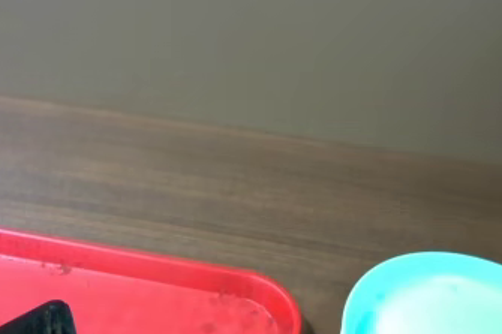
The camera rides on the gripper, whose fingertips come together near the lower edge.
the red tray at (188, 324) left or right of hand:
left
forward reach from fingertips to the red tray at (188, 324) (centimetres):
18
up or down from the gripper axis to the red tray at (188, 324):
down
